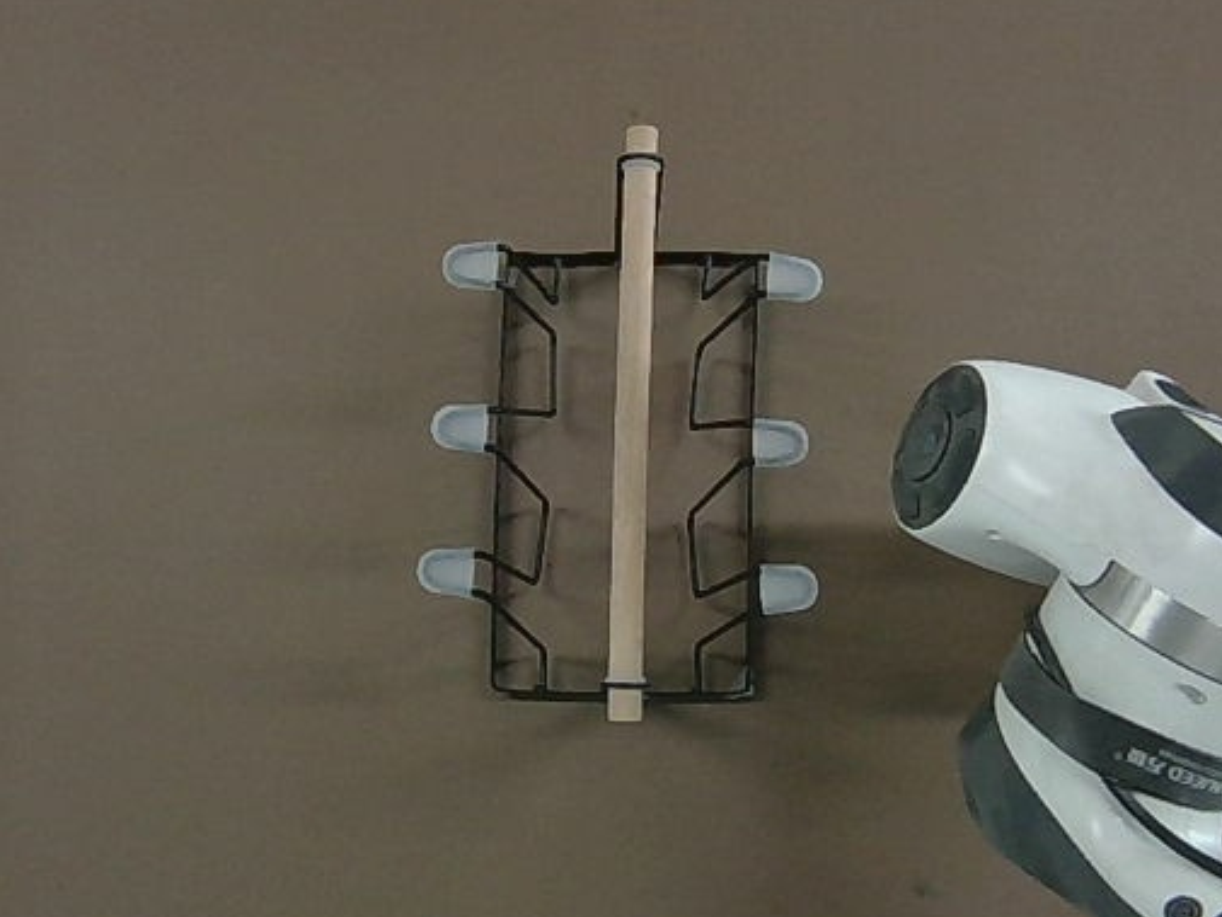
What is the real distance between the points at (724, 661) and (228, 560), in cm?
25.9
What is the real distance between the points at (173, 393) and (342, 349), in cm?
9.1
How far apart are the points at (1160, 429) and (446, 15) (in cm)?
45.8
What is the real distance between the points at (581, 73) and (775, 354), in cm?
18.3
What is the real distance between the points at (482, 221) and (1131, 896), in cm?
47.7
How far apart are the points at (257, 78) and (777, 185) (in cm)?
28.3
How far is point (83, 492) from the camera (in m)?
0.86
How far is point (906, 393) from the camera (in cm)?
86.6
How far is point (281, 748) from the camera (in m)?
0.84
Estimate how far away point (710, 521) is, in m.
0.85
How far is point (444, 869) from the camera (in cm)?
83.8
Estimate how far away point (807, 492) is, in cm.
85.3
